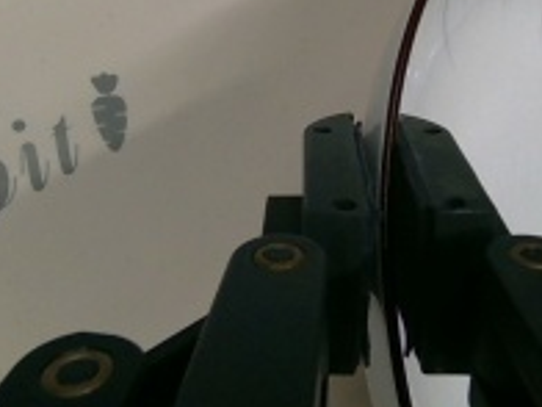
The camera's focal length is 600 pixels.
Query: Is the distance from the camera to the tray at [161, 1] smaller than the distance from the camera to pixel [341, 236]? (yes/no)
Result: no
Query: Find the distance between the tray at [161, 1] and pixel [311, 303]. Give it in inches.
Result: That's roughly 5 inches.
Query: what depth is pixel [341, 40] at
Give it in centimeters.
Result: 17 centimeters or so.
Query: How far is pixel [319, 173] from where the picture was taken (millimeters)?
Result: That's 95 millimeters.
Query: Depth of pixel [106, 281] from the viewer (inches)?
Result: Around 6 inches.
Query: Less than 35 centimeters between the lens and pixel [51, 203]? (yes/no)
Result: yes
